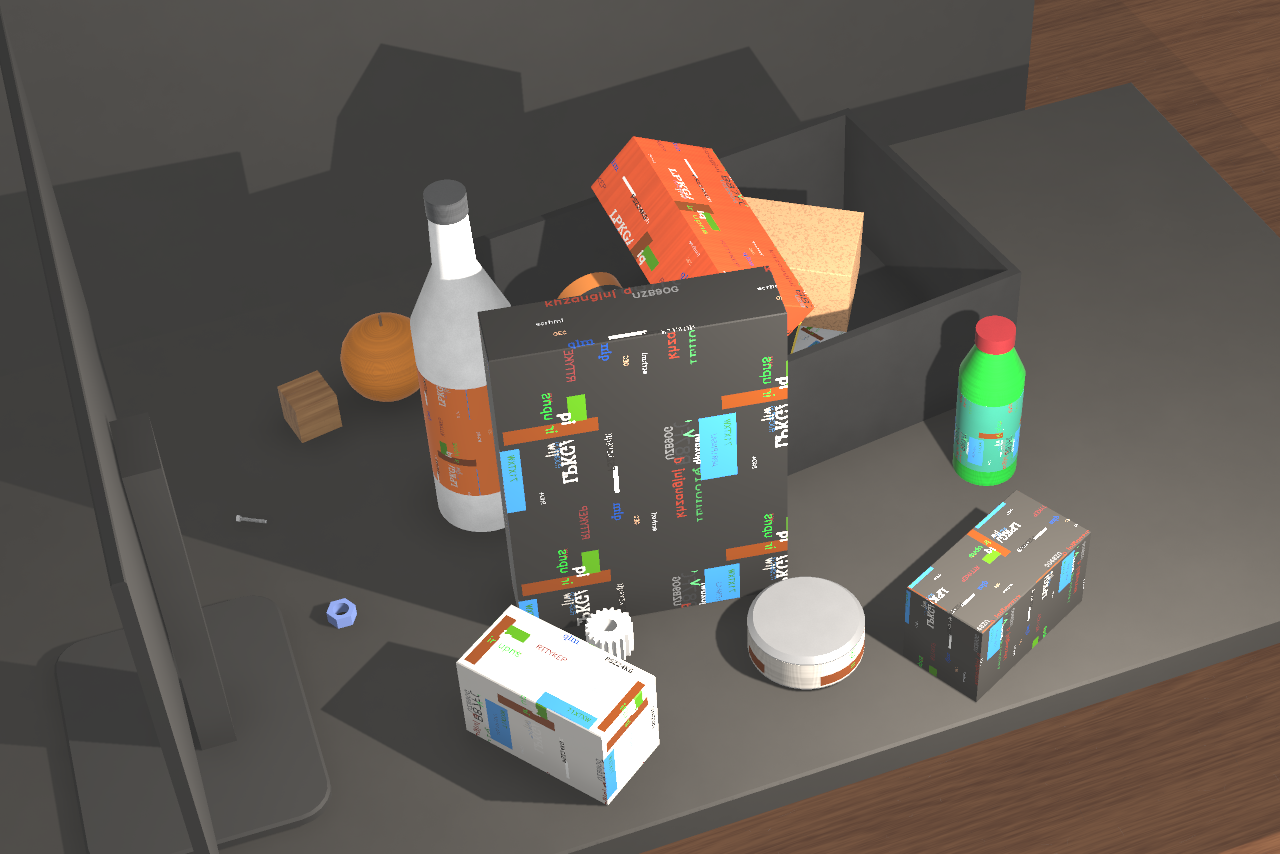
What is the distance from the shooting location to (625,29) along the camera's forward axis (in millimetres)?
2112

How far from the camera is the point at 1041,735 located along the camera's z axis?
228.1cm

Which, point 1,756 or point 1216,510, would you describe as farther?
point 1216,510

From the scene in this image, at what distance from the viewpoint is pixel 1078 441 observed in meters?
1.74

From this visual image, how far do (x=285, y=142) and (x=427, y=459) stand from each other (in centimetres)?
45.6

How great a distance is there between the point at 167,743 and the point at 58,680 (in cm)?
47.9

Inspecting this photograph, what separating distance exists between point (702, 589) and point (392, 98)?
2.260ft

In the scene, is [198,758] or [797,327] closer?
[198,758]

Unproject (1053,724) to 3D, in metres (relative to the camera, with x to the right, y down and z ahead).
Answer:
(0.436, 0.314, 2.291)

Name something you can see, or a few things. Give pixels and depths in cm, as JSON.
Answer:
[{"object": "bottle", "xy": [989, 405], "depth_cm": 164.5}]

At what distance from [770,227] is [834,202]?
0.18 m

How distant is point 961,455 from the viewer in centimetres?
169.6

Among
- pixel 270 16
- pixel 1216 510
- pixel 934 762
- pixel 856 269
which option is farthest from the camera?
pixel 934 762

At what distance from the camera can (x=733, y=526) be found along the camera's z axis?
1.58m

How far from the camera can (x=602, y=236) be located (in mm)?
1822

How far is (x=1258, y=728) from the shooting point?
7.461ft

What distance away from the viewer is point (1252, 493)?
1683 mm

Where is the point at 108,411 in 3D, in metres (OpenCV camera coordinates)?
(-0.363, -0.011, 1.485)
